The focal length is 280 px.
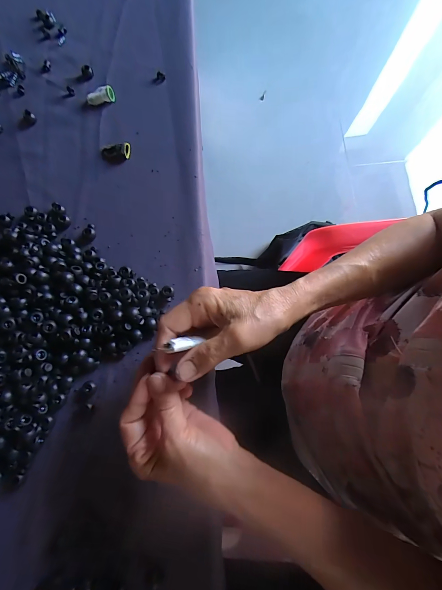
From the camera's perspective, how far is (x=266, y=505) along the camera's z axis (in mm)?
219

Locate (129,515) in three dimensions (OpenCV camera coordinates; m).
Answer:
(-0.097, 0.233, 0.300)

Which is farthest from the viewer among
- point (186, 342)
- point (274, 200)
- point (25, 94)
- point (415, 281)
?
point (274, 200)

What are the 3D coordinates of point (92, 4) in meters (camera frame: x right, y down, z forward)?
(-0.190, -0.427, 0.417)

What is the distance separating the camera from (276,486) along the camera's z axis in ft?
0.755

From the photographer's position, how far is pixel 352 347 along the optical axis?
11.16 inches

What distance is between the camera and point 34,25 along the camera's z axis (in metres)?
0.415

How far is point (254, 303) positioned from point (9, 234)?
12.29 inches

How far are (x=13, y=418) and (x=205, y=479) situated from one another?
22.4 cm

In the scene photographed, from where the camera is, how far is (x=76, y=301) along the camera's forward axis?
0.316 m

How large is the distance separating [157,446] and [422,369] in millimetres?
209

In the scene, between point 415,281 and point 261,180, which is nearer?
point 415,281

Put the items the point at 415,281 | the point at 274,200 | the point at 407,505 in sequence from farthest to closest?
1. the point at 274,200
2. the point at 415,281
3. the point at 407,505

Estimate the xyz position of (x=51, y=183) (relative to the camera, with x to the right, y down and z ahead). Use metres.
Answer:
(-0.224, -0.147, 0.375)

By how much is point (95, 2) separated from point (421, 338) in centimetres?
61.0

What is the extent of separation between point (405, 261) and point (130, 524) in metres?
0.394

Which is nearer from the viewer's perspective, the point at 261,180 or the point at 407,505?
the point at 407,505

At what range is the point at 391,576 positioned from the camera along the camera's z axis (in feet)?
0.709

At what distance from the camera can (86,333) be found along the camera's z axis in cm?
31.4

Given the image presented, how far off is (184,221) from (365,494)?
0.363m

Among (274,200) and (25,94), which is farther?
(274,200)

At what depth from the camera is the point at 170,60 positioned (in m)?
0.399

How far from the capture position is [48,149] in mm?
386
